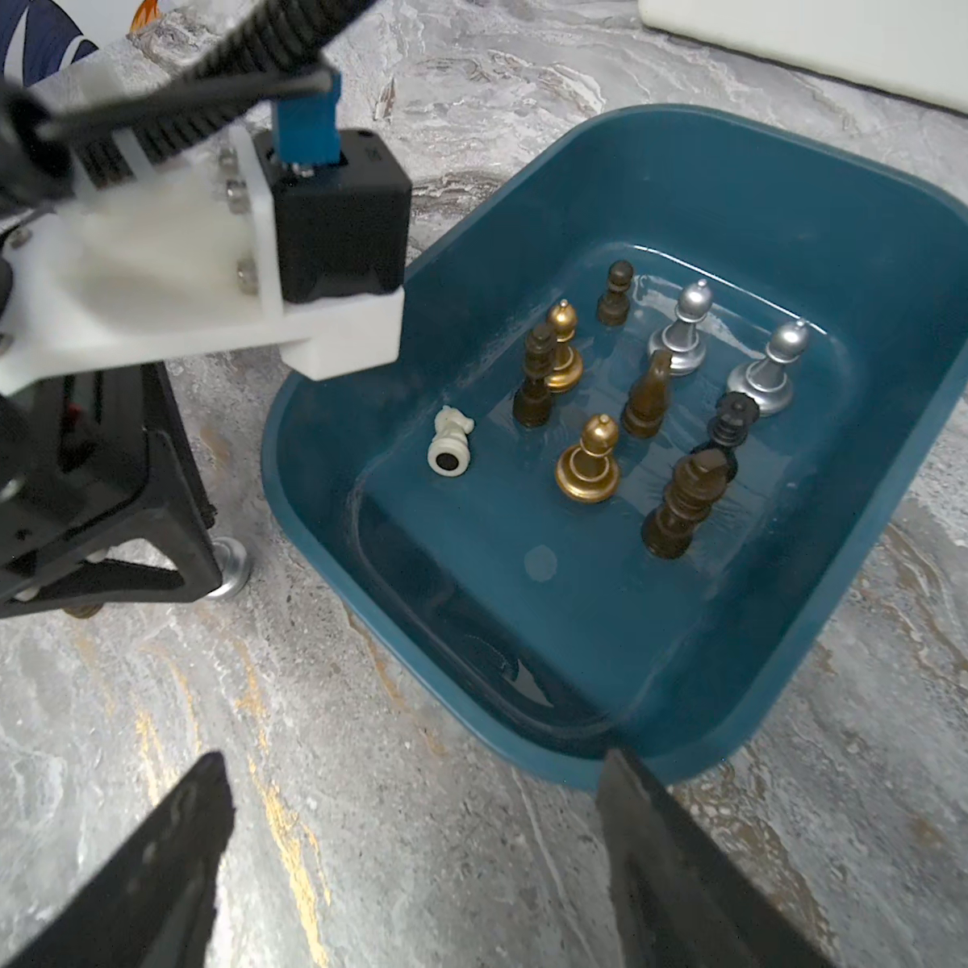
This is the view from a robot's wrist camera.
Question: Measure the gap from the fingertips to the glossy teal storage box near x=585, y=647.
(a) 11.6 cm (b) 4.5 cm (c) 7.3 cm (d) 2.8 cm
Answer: (a) 11.6 cm

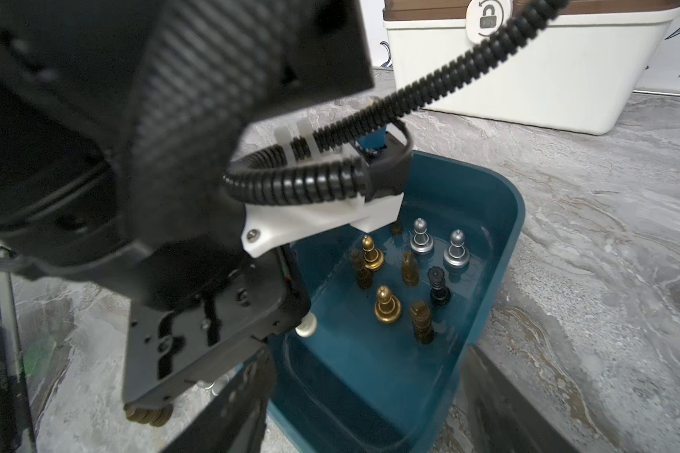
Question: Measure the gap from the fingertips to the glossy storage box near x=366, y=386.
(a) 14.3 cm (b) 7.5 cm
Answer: (a) 14.3 cm

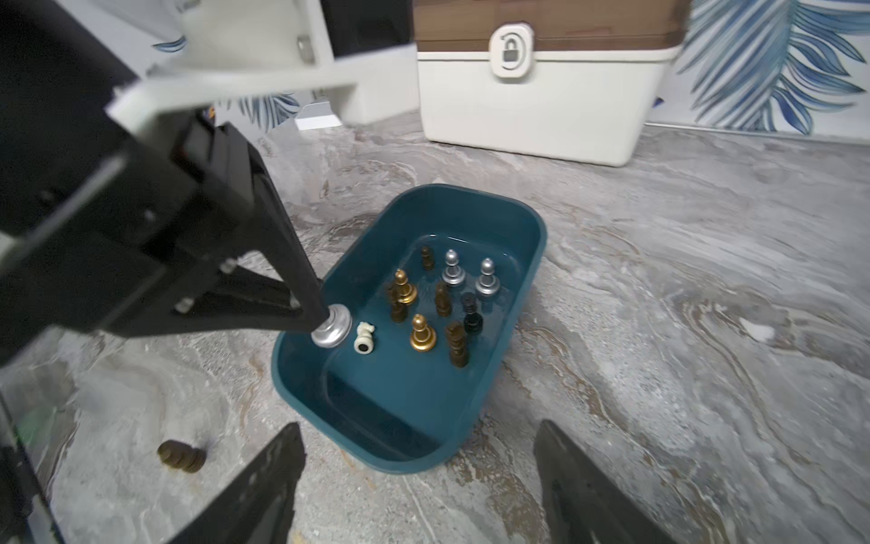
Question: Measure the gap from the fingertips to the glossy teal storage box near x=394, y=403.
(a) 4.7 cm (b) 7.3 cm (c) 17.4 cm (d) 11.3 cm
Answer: (c) 17.4 cm

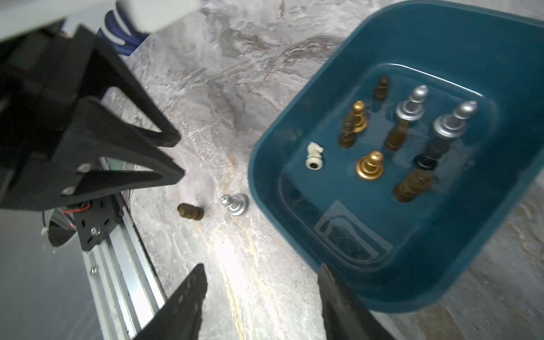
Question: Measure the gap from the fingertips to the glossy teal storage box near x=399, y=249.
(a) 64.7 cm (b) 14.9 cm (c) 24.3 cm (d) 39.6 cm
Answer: (b) 14.9 cm

